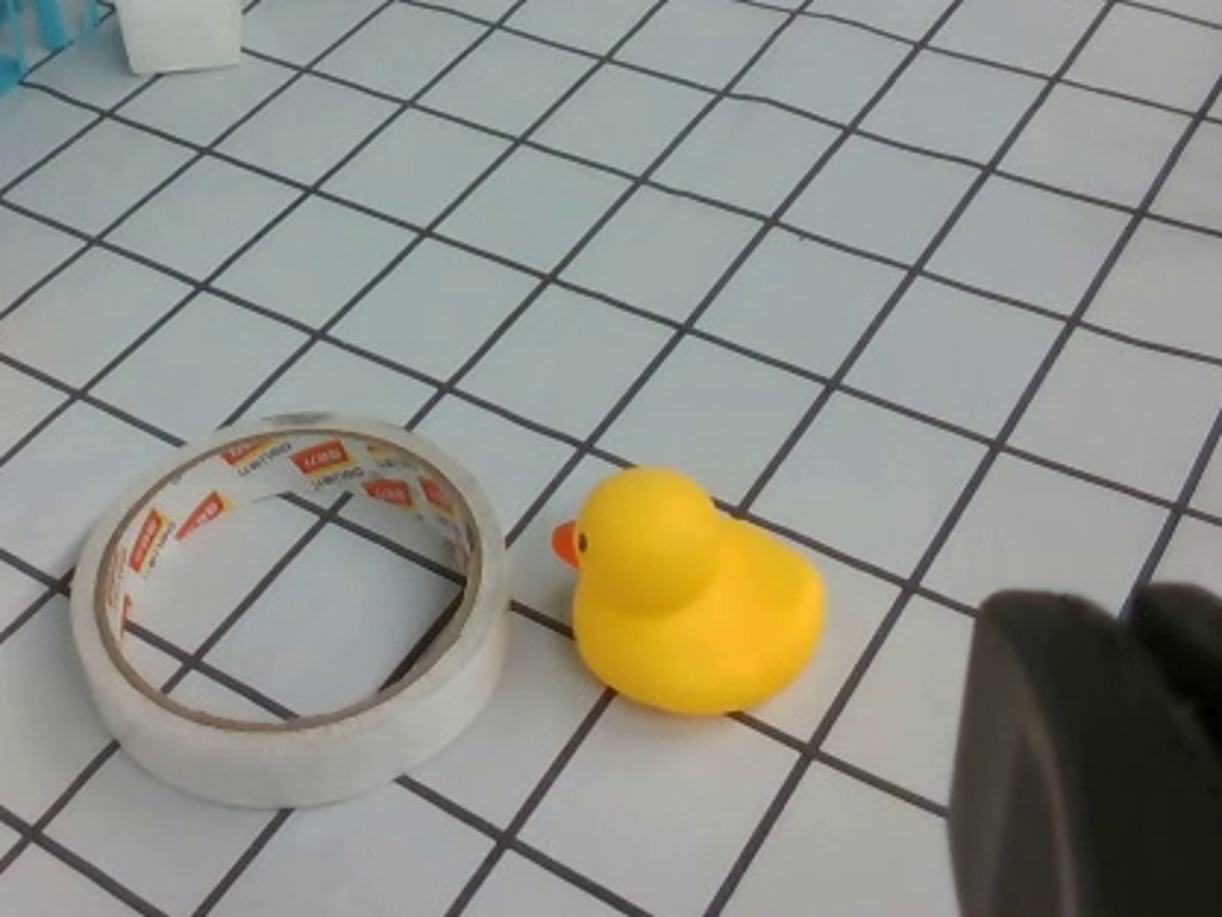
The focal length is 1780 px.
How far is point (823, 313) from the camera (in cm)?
45.8
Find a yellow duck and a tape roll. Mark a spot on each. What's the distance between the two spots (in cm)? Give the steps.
Yellow duck: pixel (697, 615), depth ~ 35.8 cm
Tape roll: pixel (318, 759), depth ~ 34.7 cm
Gap across the image ~ 7.9 cm
Depth gap = 35.8 - 34.7 = 1.1 cm
Distance = sqrt(gap across the image**2 + depth gap**2) = sqrt(7.9**2 + 1.1**2) = 8.0 cm
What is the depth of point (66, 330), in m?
0.478
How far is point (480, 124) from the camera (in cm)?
53.9
